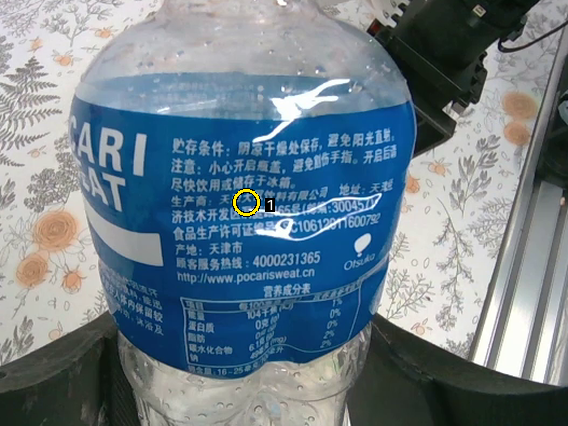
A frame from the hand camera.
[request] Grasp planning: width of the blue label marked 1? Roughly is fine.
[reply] Maybe 2 inches.
